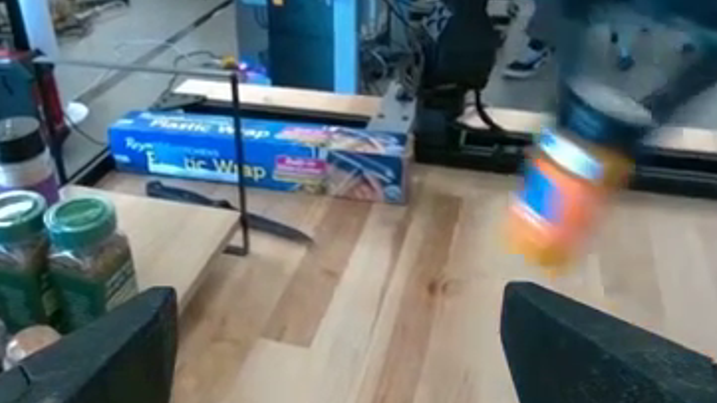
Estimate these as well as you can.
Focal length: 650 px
1. Identify whether the green-lidded jar @ (92, 257) is left or right of the gripper in the image.
left
2. Along the approach direction, how far must the gripper still advance to reach the green-lidded jar @ (92, 257)?
27.3 cm
